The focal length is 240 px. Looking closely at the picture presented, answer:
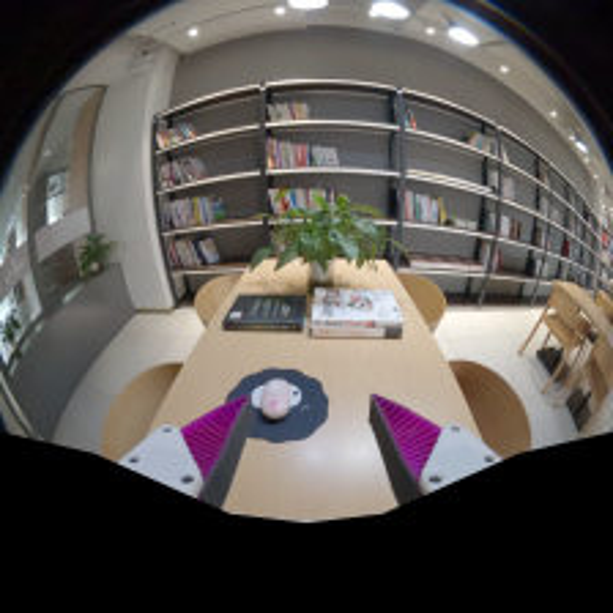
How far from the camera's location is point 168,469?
0.064 m

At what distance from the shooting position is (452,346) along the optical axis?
173.0 cm

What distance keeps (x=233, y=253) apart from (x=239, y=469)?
233.5 cm

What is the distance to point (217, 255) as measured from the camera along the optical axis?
7.645ft

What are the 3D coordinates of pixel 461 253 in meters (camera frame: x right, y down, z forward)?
(1.729, -0.591, 2.238)

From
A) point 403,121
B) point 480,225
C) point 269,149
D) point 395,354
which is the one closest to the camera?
point 395,354

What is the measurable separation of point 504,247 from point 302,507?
317.2cm

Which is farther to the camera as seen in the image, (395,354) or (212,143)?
(212,143)

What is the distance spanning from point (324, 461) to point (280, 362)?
283 mm

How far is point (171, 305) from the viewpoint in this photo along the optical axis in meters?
2.327

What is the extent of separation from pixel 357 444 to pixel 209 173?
2.432m

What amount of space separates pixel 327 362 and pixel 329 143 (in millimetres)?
2000

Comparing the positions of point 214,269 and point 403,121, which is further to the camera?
point 214,269

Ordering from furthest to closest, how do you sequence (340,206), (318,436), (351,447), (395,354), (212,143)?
1. (212,143)
2. (340,206)
3. (395,354)
4. (318,436)
5. (351,447)

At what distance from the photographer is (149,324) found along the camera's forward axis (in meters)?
2.170

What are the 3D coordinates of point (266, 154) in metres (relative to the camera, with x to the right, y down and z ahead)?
(-0.329, -1.236, 1.658)

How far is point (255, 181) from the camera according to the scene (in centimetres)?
202.2

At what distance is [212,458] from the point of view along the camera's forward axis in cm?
8.5

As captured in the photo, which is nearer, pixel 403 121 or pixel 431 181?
pixel 403 121

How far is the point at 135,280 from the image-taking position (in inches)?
84.13

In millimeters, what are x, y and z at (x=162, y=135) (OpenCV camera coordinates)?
(-1390, -1641, 1505)

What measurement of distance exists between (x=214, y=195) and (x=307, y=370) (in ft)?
7.147

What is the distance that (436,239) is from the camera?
7.209 feet
